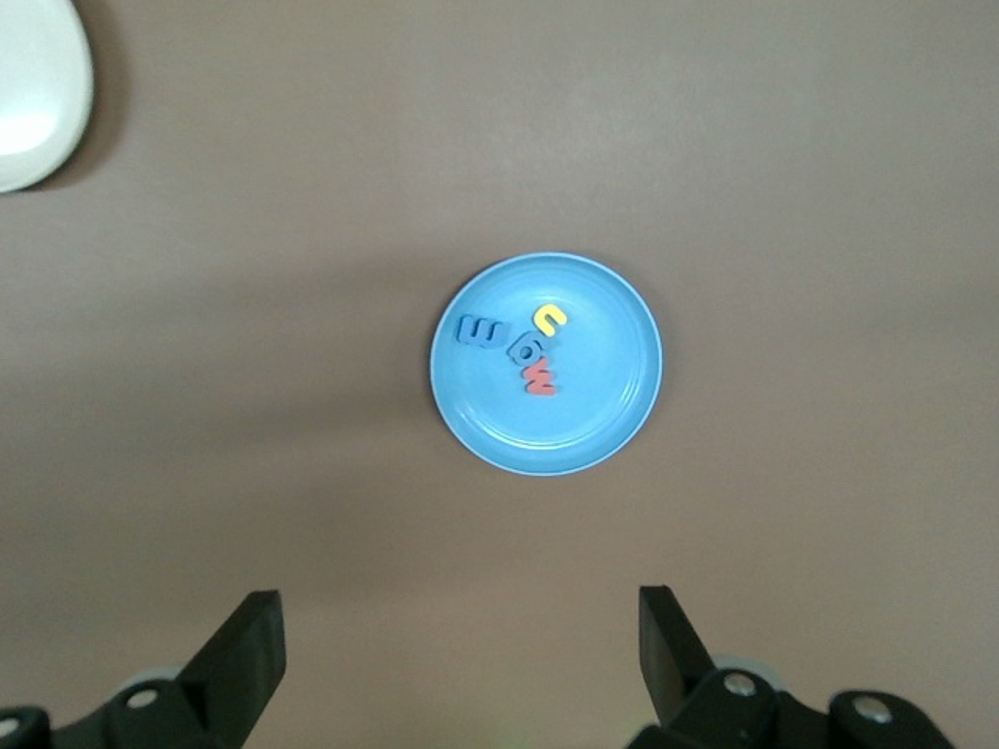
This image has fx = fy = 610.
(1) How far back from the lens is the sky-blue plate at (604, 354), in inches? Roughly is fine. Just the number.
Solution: 21
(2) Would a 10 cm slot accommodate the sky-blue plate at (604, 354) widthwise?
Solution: No
